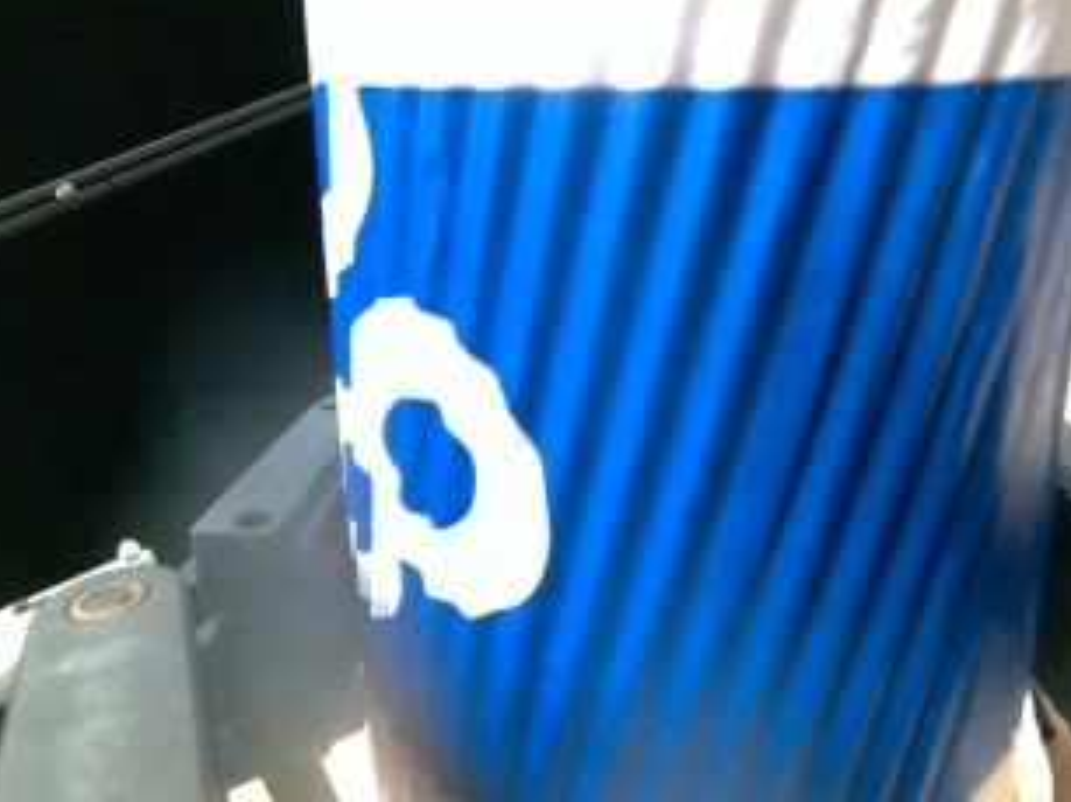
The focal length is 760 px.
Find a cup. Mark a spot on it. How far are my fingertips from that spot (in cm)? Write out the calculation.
Where the fingertips would meet: at (660, 424), depth ≈ 11.2 cm
Cup: at (701, 422), depth ≈ 4.9 cm
Forward = object depth - fingertip depth = 4.9 - 11.2 = -6.3 cm
Right of the fingertips ≈ -0.2 cm
Down from the fingertips ≈ -0.4 cm
Distance = sqrt(forward^2 + right^2 + down^2) = sqrt((-6.3)^2 + (-0.2)^2 + (-0.4)^2) = 6.3 cm
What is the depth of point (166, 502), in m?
1.15
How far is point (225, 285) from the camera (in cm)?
118.6
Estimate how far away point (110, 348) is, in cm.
109.2
